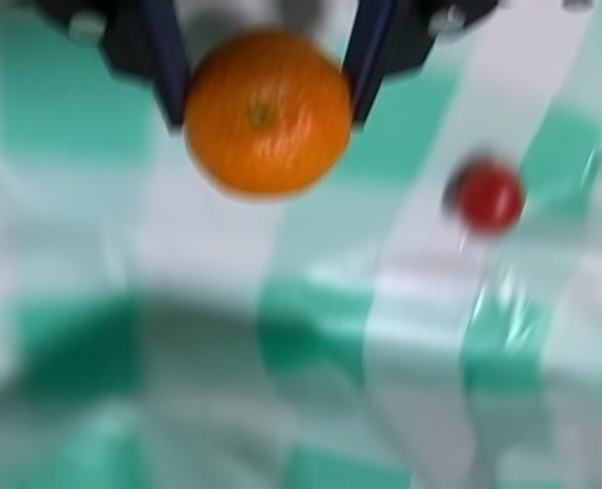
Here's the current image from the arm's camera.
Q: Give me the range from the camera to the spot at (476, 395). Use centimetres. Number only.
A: 22.3
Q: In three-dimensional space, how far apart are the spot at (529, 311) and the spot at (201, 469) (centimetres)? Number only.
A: 19.3
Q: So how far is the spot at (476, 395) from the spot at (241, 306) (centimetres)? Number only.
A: 12.9
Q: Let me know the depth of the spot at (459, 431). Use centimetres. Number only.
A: 20.3
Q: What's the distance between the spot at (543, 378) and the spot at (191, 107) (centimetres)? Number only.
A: 23.9
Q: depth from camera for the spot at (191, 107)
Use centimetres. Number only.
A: 10.3
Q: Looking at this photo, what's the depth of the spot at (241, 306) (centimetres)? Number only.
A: 21.2
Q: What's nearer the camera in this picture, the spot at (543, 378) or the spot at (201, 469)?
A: spot at (201, 469)
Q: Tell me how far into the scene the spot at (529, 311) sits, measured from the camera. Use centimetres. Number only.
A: 23.7
